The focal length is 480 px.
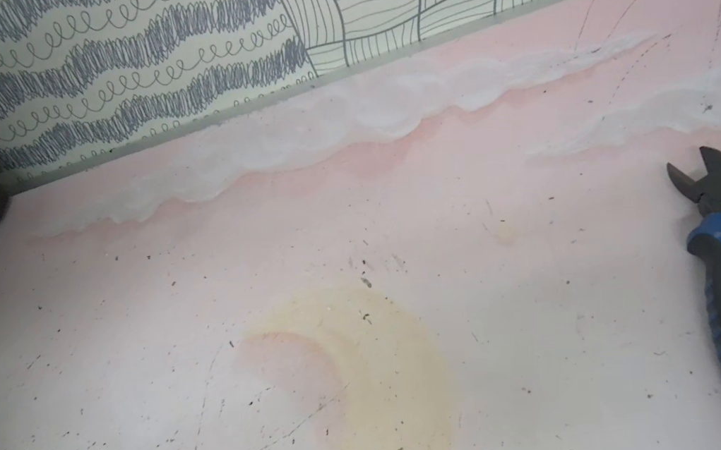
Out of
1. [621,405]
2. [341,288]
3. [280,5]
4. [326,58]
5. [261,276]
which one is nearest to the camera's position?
[621,405]

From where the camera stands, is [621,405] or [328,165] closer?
[621,405]

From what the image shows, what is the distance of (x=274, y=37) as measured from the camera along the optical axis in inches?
16.51

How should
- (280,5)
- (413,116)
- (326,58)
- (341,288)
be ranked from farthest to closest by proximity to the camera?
(326,58) > (280,5) > (413,116) > (341,288)

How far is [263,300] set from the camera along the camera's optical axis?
316mm

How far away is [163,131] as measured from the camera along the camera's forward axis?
1.572 feet

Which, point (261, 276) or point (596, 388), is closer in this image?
point (596, 388)

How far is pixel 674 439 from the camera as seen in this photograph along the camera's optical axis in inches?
7.82

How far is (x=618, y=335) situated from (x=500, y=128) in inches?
6.06

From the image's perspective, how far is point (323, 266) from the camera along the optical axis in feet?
1.036

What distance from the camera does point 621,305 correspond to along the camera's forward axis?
0.237m

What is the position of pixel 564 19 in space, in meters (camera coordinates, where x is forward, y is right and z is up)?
(0.363, 0.158, 0.147)

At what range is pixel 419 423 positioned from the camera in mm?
240

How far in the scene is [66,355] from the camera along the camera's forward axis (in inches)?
13.68

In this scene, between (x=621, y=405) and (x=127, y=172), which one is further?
(x=127, y=172)

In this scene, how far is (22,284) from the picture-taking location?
405 mm

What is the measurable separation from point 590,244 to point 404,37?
25.2 cm

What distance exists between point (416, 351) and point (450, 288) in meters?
0.041

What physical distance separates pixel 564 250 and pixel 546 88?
0.126 m

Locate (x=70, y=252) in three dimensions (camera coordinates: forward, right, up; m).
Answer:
(0.407, -0.238, -0.022)

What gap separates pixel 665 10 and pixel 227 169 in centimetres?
34.8

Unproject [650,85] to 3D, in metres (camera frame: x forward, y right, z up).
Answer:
(0.304, 0.191, 0.085)

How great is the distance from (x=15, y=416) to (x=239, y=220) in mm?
195
